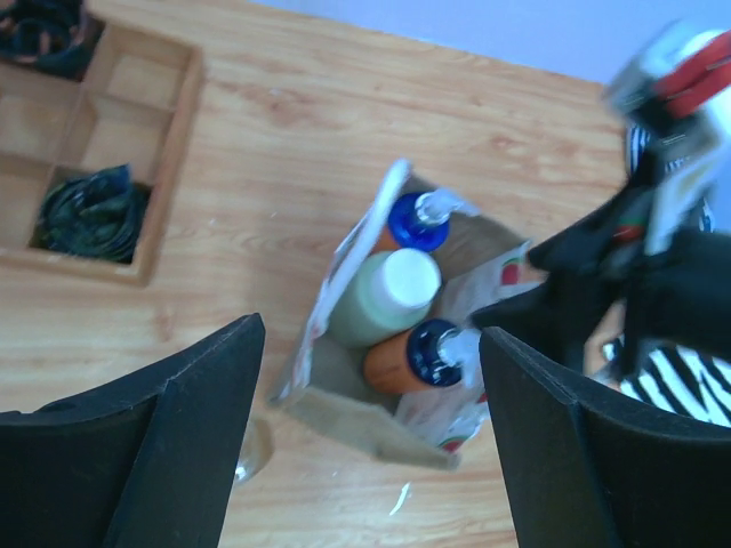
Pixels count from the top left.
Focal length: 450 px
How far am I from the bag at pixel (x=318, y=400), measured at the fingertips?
19.2 centimetres
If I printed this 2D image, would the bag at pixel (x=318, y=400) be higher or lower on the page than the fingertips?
lower
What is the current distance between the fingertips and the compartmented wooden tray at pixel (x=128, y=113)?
43.2 centimetres
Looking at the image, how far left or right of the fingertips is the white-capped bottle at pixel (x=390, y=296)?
1.1 centimetres right
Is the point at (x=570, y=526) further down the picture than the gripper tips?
yes
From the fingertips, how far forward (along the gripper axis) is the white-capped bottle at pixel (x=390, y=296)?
12.5 centimetres
